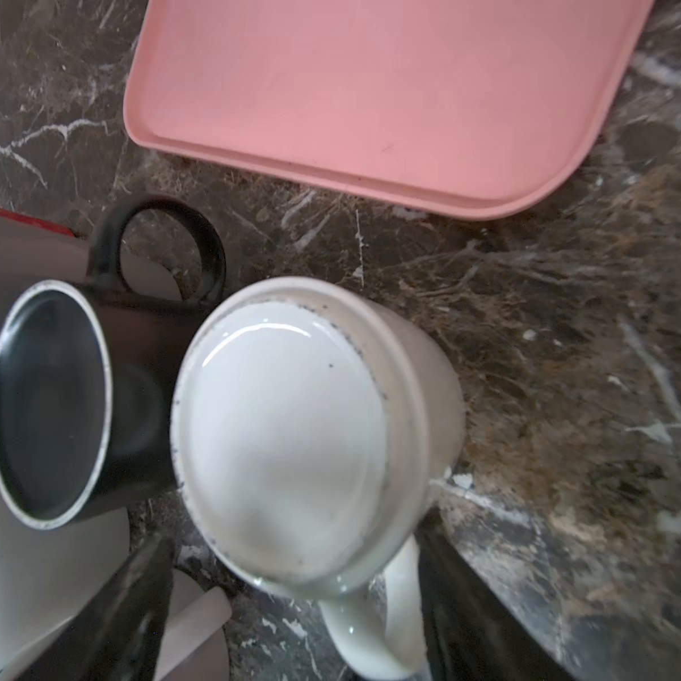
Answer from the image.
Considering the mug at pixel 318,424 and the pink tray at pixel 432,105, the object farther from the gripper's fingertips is the pink tray.
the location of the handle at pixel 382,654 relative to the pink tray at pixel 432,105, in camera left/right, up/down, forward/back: 3.4 centimeters left, 17.7 centimeters down and 5.7 centimeters back
